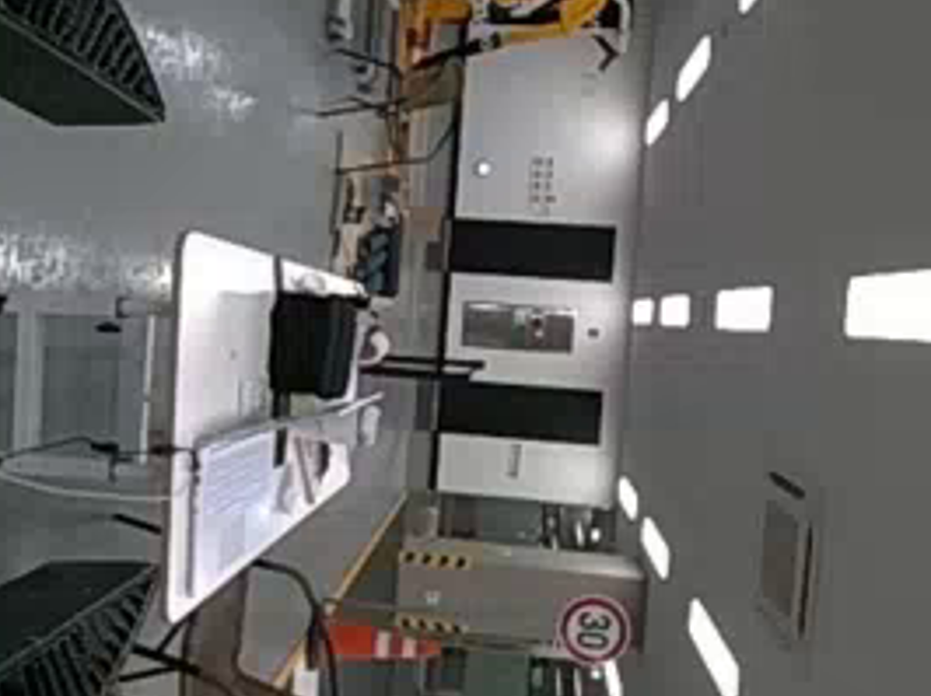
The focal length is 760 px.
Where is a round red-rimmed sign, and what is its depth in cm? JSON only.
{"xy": [593, 620], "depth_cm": 479.4}
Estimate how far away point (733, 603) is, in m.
4.974
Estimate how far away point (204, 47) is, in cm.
270.9
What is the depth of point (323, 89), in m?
4.193
